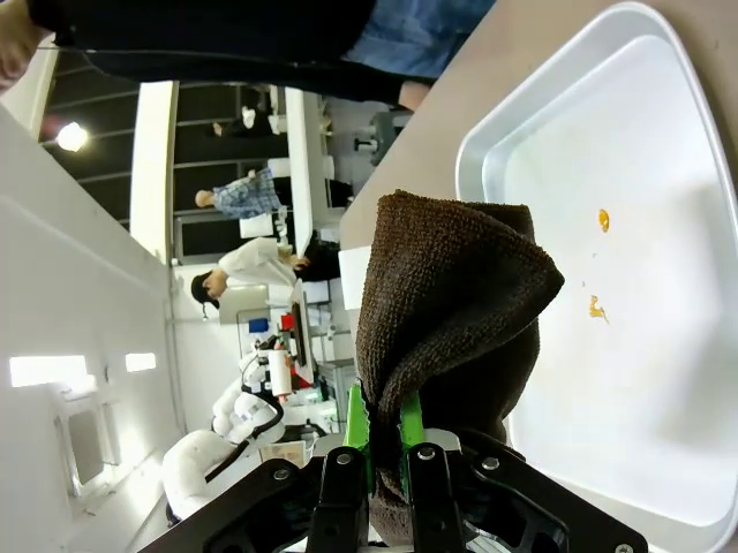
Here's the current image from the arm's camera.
Query: I want to know how far the cloth located at (450, 300) is from the camera. In cm, please. Reply in plain English.
Result: Along the camera's viewing axis, the cloth located at (450, 300) is 13.4 centimeters out.
Query: I want to know how far the point at (544, 42) is from the camera. In cm, please. Reply in plain English.
Result: Along the camera's viewing axis, the point at (544, 42) is 29.8 centimeters out.
Query: I want to know how far the point at (200, 148) is from the camera. In cm, please. Reply in plain English.
Result: Along the camera's viewing axis, the point at (200, 148) is 492.8 centimeters out.
Query: I want to know how far the point at (650, 113) is from the camera. In cm, please. Reply in plain English.
Result: Along the camera's viewing axis, the point at (650, 113) is 21.1 centimeters out.
Query: I want to know how far the point at (36, 83) is from the camera. In cm, please. Reply in plain English.
Result: Along the camera's viewing axis, the point at (36, 83) is 303.2 centimeters out.
Query: I want to know how far the point at (653, 399) is from the camera. In cm, please. Reply in plain English.
Result: Along the camera's viewing axis, the point at (653, 399) is 23.2 centimeters out.
